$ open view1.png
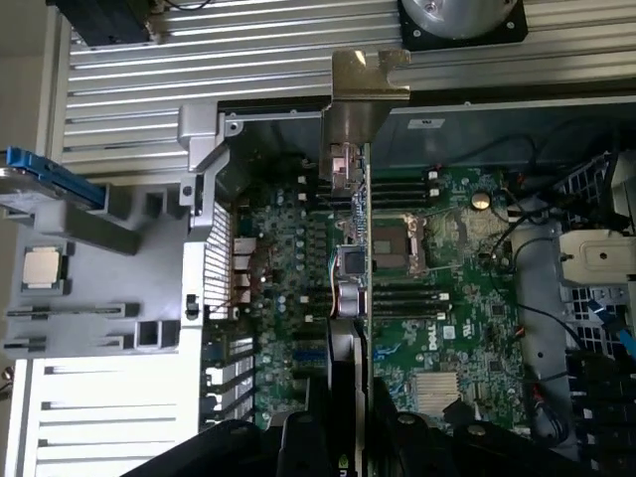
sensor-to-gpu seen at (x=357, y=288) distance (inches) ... 5.6
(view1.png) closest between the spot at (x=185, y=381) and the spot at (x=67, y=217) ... spot at (x=185, y=381)
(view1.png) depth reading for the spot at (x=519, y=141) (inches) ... 14.9
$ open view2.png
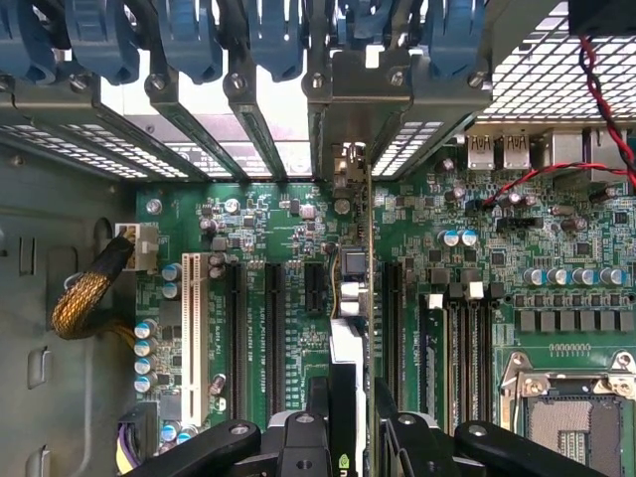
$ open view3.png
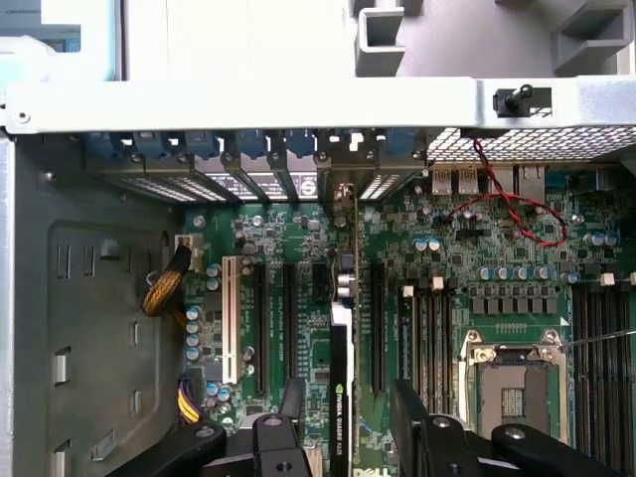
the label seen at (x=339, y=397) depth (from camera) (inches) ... 8.0
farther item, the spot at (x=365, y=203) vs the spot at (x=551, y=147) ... spot at (x=365, y=203)
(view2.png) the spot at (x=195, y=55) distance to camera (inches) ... 3.5
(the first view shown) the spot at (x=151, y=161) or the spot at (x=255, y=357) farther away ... spot at (x=151, y=161)
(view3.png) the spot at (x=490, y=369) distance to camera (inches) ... 10.8
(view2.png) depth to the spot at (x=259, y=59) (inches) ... 3.6
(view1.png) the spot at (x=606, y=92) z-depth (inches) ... 11.8
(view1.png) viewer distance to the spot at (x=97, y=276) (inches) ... 18.3
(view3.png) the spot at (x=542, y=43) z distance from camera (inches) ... 11.6
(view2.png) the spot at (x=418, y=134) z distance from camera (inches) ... 5.0
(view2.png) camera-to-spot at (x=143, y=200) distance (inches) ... 8.3
